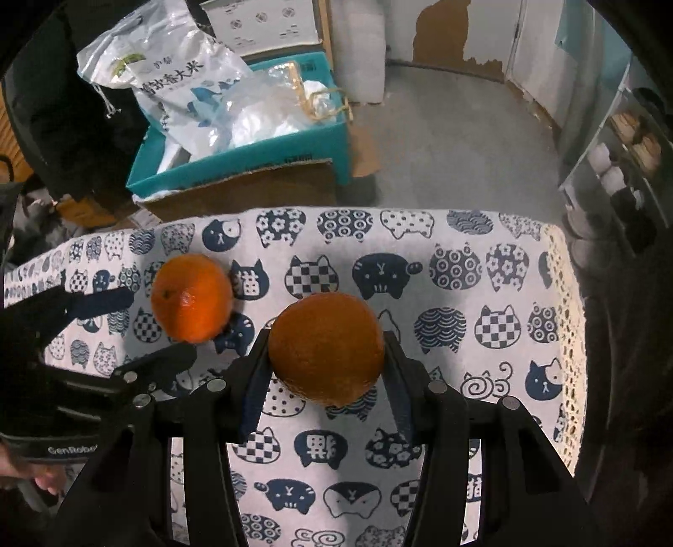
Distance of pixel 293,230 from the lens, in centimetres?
about 19.8 centimetres
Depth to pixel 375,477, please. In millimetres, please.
about 145 millimetres
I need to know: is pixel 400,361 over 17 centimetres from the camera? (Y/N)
N
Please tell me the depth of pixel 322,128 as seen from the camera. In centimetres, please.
about 28.8 centimetres
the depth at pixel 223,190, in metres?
about 0.354 metres
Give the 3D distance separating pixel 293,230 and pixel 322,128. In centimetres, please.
about 17.4 centimetres
